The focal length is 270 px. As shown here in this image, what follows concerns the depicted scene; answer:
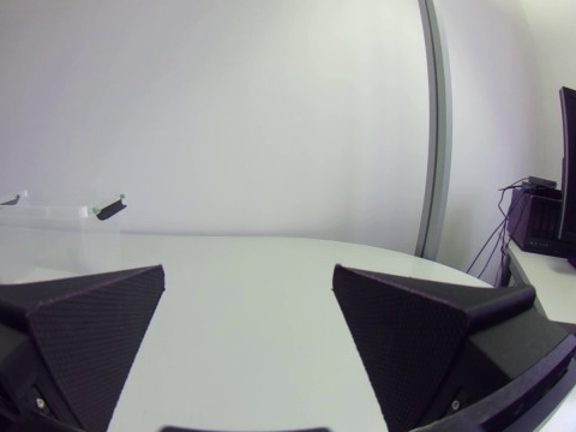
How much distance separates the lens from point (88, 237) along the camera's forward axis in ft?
1.048

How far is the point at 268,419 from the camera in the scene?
22.2 centimetres

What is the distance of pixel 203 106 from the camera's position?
70.1 centimetres

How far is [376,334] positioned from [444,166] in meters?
0.690

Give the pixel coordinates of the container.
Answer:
[47,234]

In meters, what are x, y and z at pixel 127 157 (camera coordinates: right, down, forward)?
(-0.464, -0.169, 0.685)

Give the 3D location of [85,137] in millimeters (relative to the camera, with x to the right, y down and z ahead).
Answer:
(-606, -236, 636)

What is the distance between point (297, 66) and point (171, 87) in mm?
377

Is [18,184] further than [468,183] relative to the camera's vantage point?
No

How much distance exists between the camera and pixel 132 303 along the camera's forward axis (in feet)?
0.234

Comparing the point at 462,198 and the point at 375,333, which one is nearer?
the point at 375,333

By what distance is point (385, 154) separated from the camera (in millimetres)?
856

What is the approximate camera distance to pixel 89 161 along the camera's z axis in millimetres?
657

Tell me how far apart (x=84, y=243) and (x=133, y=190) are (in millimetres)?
447

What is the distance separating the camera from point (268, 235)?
32.88 inches

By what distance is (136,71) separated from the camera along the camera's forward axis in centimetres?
62.6

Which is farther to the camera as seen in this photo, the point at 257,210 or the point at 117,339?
the point at 257,210

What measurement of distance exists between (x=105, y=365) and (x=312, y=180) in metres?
0.794
